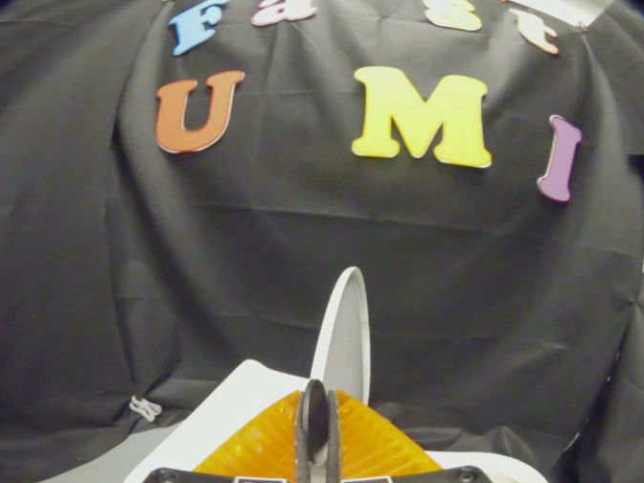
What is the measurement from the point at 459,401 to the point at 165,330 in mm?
1212

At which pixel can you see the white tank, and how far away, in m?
[232, 407], 0.372 m

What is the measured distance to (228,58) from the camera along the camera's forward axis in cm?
84.3

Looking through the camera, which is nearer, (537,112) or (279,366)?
(537,112)

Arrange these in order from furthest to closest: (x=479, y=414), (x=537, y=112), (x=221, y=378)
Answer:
(x=221, y=378)
(x=479, y=414)
(x=537, y=112)

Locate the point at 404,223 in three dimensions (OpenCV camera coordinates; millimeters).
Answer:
(237, -61, 867)

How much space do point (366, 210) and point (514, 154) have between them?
1.643 ft

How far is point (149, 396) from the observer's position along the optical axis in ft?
3.68

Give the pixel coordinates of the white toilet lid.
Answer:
(343,332)

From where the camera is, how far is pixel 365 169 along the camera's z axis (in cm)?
85.3

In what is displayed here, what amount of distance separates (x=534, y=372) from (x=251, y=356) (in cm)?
106.9

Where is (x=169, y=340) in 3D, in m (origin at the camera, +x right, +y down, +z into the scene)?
(-0.642, 0.458, 1.111)

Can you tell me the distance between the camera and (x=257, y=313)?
3.337 feet

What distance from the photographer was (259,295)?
1.00m

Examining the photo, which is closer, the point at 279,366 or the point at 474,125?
the point at 474,125

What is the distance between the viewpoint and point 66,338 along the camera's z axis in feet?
2.49

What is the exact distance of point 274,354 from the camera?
1.04m

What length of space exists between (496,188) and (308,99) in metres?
0.63

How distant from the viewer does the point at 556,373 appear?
30.35 inches
